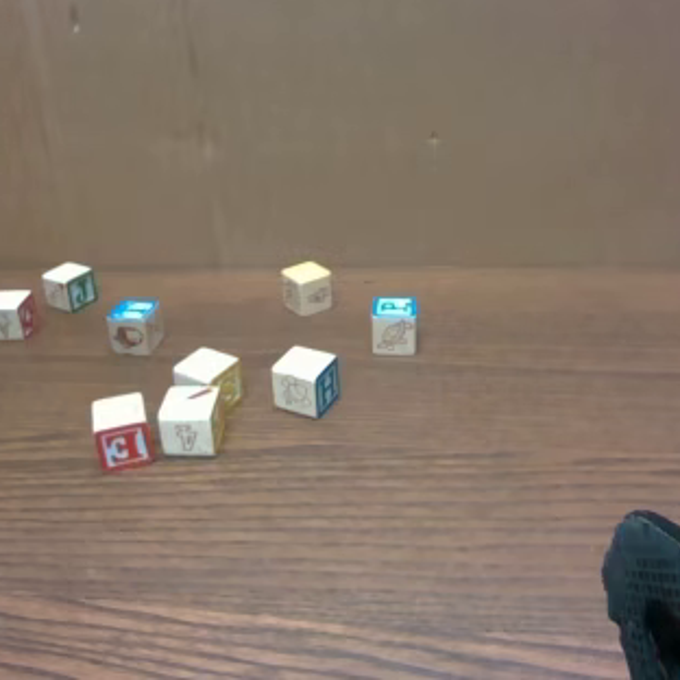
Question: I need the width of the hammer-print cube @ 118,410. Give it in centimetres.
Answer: 3.0

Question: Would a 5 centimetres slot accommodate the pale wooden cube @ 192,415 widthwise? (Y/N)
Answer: Y

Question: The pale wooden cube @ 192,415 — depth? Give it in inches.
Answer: 15.6

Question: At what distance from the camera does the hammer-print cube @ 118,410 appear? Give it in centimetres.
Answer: 40.2

